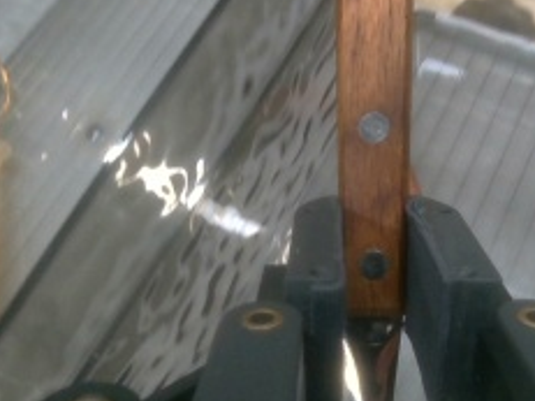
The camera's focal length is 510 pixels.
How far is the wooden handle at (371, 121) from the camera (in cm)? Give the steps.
True span ≈ 1.1 cm
Edges: (339, 121), (408, 121)
Apparent span = 408 − 339 = 69 px
Distance = focal length × true span ÷ apparent span = 510 × 1.1 ÷ 69 = 8.1 cm
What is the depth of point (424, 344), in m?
0.080
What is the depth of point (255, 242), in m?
0.202
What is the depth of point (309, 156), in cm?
21.7
